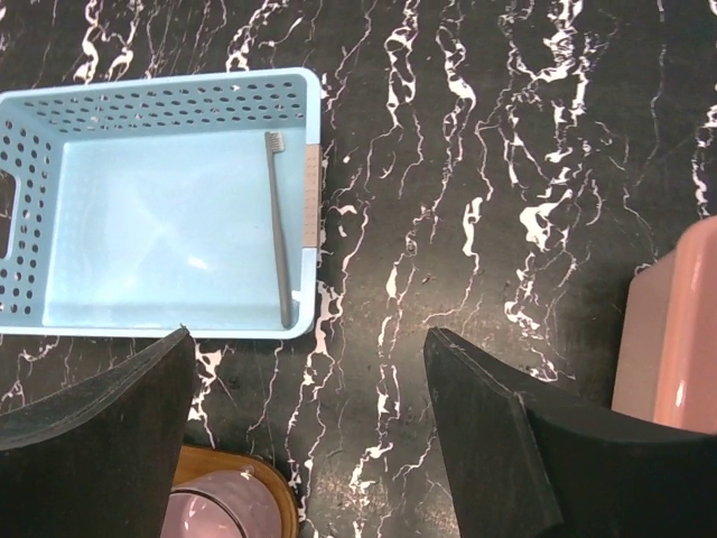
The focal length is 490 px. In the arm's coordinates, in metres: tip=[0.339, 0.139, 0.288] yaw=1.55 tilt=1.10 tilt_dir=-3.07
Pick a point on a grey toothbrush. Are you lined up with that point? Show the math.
Grey toothbrush: at (272, 137)
Where the gripper would land if lowered straight down: (372, 365)
Error right in the picture ≈ -0.084 m
Error up in the picture ≈ 0.209 m
Picture right, in the arm's axes = (cos(yaw), sin(yaw)) = (cos(1.55), sin(1.55)) = (0.021, 1.000)
Picture up, in the arm's axes = (-sin(yaw), cos(yaw)) = (-1.000, 0.021)
Move = error right · picture right + error up · picture up = -0.084 · (0.021, 1.000) + 0.209 · (-1.000, 0.021) = (-0.211, -0.080) m
Goal = tip + move = (0.339, 0.139) + (-0.211, -0.080) = (0.128, 0.059) m
Length of the move = √((-0.211)² + (-0.080)²) = 0.226 m
Lined up (within 0.02 m)? 0.226 ≥ 0.02, so no
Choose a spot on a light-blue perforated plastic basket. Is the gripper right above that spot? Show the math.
Light-blue perforated plastic basket: at (133, 157)
Where the gripper would land if lowered straight down: (372, 365)
Error right in the picture ≈ -0.227 m
Error up in the picture ≈ 0.205 m
Picture right, in the arm's axes = (cos(yaw), sin(yaw)) = (cos(1.55), sin(1.55)) = (0.021, 1.000)
Picture up, in the arm's axes = (-sin(yaw), cos(yaw)) = (-1.000, 0.021)
Move = error right · picture right + error up · picture up = -0.227 · (0.021, 1.000) + 0.205 · (-1.000, 0.021) = (-0.210, -0.223) m
Goal = tip + move = (0.339, 0.139) + (-0.210, -0.223) = (0.129, -0.084) m
Length of the move = √((-0.210)² + (-0.223)²) = 0.306 m
Lined up (within 0.02 m)? 0.306 ≥ 0.02, so no
